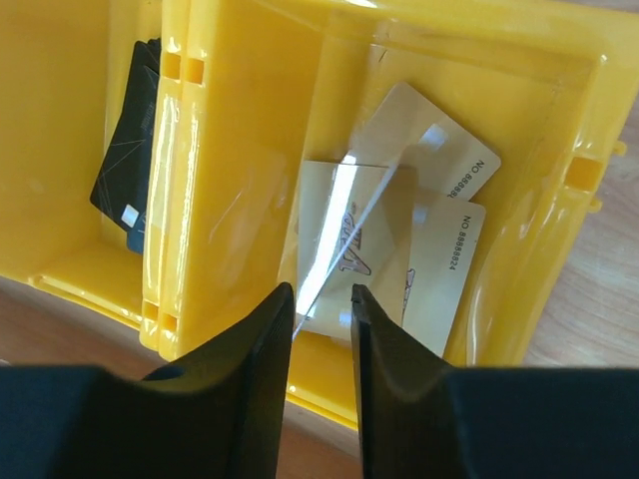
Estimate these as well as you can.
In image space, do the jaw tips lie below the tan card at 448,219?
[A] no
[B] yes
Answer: B
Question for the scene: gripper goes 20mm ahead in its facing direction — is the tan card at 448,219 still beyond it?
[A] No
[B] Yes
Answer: B
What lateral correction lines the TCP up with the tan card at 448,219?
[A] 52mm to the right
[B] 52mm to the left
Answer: A
